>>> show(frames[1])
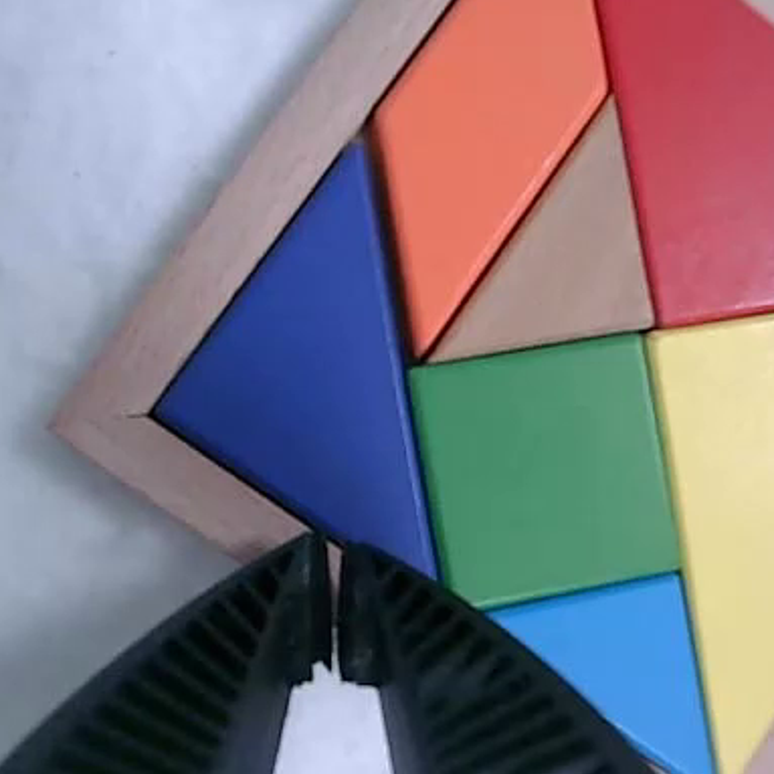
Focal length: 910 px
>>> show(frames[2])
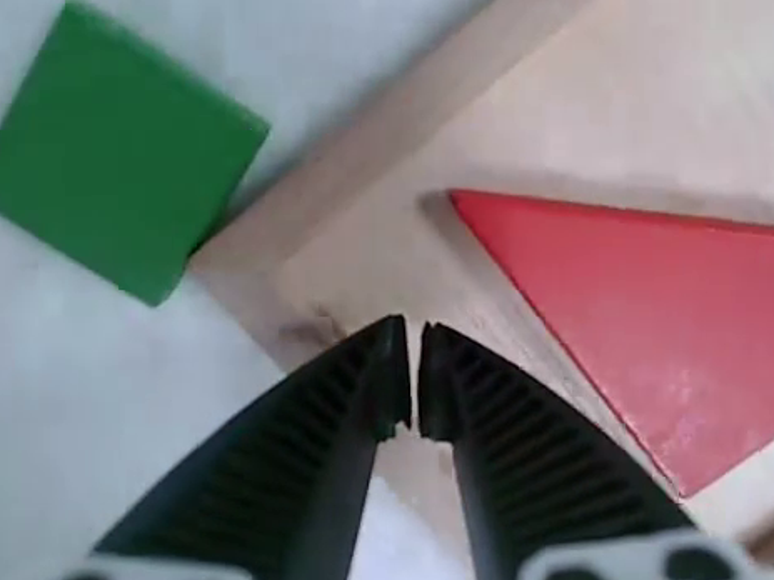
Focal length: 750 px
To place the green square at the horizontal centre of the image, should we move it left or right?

Right.

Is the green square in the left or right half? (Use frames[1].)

Right.

